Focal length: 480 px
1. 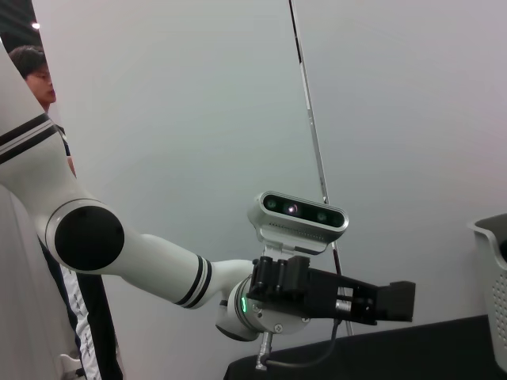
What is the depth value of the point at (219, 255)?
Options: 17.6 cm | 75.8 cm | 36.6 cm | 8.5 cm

75.8 cm

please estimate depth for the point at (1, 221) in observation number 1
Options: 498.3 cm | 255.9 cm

255.9 cm

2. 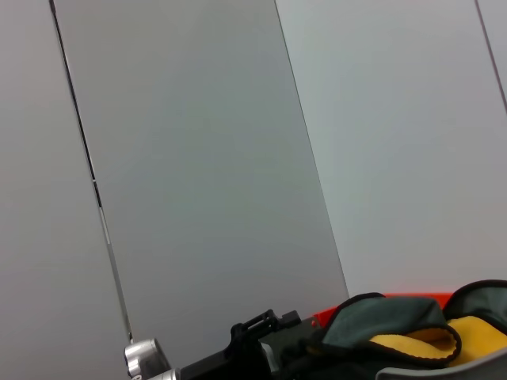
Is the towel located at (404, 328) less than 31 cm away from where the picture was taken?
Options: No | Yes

No

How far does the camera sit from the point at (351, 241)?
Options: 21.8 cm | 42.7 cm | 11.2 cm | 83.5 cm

83.5 cm

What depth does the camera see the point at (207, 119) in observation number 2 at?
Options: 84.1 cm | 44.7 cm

84.1 cm

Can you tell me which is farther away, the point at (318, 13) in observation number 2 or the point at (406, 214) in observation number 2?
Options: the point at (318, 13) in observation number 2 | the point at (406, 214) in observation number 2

the point at (318, 13) in observation number 2

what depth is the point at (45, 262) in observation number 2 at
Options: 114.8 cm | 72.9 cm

72.9 cm

